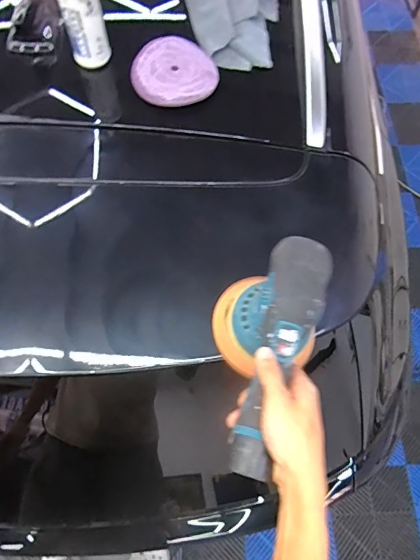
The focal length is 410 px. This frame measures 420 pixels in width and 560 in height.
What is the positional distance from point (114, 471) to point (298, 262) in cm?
72.9

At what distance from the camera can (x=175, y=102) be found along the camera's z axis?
693 millimetres

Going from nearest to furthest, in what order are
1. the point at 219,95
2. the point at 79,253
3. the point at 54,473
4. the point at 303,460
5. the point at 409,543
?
the point at 303,460, the point at 79,253, the point at 219,95, the point at 54,473, the point at 409,543

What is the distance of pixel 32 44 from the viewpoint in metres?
0.755

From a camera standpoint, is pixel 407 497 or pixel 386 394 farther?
pixel 407 497

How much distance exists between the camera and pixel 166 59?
0.705 metres

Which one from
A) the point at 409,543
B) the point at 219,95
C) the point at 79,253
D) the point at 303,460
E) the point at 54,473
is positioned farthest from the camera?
the point at 409,543

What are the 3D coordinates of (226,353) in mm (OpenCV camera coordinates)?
(24, 103, 574)

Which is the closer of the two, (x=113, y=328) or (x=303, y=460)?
(x=303, y=460)

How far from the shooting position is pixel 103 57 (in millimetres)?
712

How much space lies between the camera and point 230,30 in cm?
74.8

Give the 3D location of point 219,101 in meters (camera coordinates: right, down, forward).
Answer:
(0.017, -0.311, 0.713)

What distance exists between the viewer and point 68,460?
904mm

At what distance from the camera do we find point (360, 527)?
1.868 metres

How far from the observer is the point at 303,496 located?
0.370 meters

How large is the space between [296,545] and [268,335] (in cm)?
19.8

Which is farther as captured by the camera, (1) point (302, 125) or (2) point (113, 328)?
(1) point (302, 125)

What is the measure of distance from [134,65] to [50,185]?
26.7 centimetres

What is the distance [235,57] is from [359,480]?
0.920m

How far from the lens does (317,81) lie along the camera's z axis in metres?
0.744

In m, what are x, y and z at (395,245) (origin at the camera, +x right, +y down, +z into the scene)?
(0.504, -0.094, 1.114)

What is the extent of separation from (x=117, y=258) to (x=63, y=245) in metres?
0.080

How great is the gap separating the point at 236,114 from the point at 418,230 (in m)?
2.105
